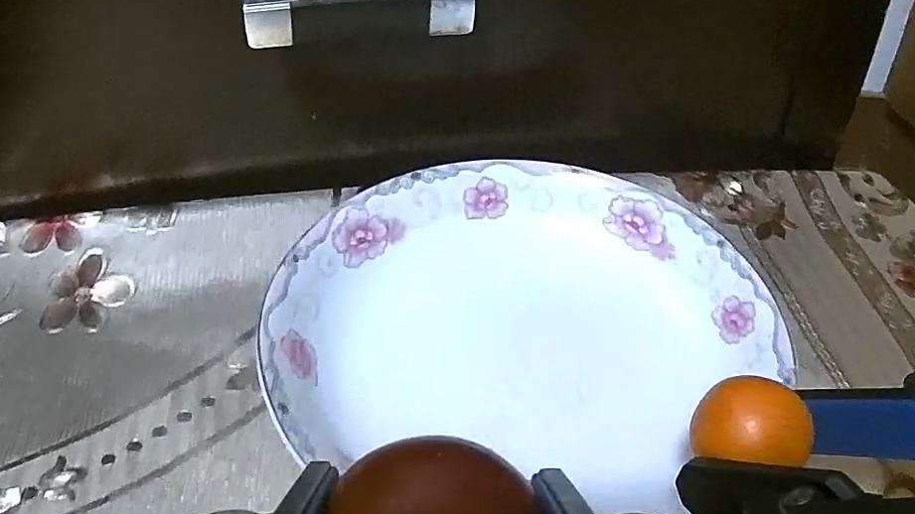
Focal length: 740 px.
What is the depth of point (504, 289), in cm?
28.4
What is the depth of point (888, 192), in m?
0.352
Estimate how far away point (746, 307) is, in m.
0.252
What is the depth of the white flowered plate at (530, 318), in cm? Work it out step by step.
Real size ≈ 17.9 cm
Edge pixels: (270, 284), (795, 379)
Size in pixels = √((795 − 270)² + (379 − 284)²) = 534 px
Depth = focal length × real size / size in pixels = 740 × 17.9 / 534 = 24.8 cm
